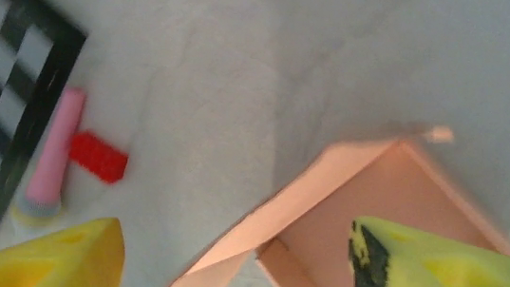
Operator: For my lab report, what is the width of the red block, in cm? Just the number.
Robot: 3.4
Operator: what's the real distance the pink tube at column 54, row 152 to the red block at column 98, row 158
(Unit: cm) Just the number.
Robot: 5.7
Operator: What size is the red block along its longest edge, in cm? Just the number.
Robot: 6.7
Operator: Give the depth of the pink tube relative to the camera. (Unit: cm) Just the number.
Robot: 41.1
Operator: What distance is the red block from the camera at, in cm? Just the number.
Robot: 39.4
